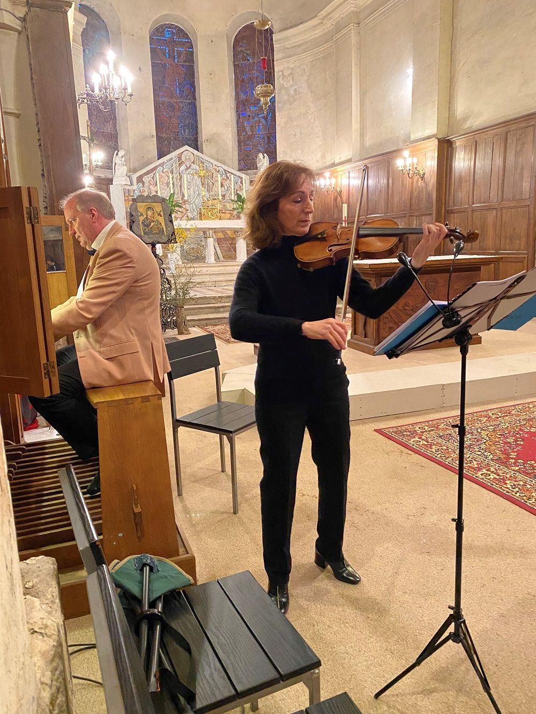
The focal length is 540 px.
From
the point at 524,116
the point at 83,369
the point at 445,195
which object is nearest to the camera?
the point at 83,369

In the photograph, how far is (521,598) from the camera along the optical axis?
2217 millimetres

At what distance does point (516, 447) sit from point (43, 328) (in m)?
3.13

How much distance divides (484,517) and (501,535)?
0.57 feet

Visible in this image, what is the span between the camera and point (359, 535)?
2734mm

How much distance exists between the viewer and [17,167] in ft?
15.0

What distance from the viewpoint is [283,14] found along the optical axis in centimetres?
1592

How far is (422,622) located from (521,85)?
9.95 metres

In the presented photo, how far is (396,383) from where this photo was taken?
466 centimetres

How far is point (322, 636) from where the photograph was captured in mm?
2037

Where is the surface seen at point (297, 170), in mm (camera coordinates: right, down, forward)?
(105, -675, 1960)

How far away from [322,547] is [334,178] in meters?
14.0

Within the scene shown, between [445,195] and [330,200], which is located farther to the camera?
[330,200]

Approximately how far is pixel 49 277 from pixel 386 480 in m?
2.93

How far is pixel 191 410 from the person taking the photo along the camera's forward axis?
4.74 metres

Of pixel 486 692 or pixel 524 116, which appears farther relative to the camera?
pixel 524 116

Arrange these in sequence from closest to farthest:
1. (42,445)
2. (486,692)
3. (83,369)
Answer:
(486,692)
(83,369)
(42,445)

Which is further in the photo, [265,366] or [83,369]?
[83,369]

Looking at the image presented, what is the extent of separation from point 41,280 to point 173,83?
1890cm

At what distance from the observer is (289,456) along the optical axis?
6.79 ft

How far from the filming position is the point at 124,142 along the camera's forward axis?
17.3 metres

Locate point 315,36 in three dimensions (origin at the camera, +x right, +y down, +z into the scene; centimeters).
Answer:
(134, -896, 1518)

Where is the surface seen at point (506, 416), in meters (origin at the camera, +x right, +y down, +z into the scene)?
(1.89, 0.47, 4.29)
